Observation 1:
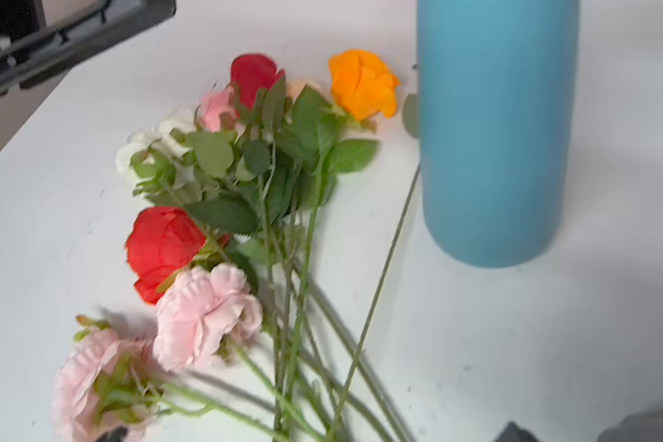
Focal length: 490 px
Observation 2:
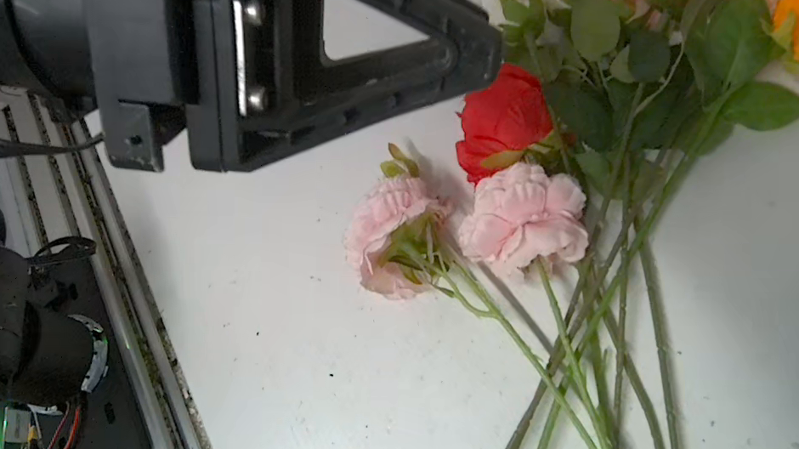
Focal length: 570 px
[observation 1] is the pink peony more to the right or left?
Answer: Left.
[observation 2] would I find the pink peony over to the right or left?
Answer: Right.
